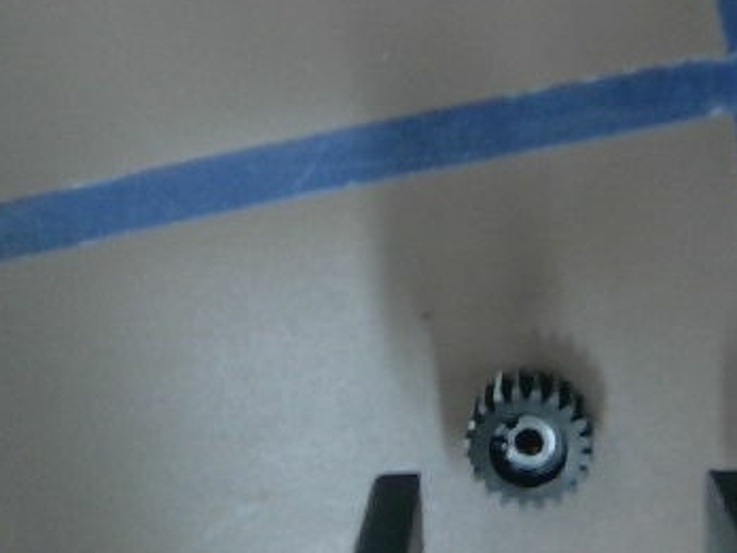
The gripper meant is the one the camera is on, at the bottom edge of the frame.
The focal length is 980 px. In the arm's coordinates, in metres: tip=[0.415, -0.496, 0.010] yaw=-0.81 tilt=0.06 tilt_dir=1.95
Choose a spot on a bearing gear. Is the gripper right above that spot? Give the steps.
Bearing gear: pixel (528, 443)
Where the gripper would land: (562, 497)
Gap right in the image ~ -0.006 m
Gap up in the image ~ 0.013 m
Image right, in the arm's axes = (cos(yaw), sin(yaw)) = (cos(-0.81), sin(-0.81)) = (0.689, -0.724)
Image up, in the arm's axes = (-sin(yaw), cos(yaw)) = (0.724, 0.689)
Move = gap right * image right + gap up * image up = -0.006 * (0.689, -0.724) + 0.013 * (0.724, 0.689) = (0.005, 0.013) m
Target = tip + move = (0.415, -0.496) + (0.005, 0.013) = (0.420, -0.483) m
Length of the move = sqrt(0.005**2 + 0.013**2) = 0.014 m
Lined up (within 0.02 m)? 0.014 < 0.02, so yes
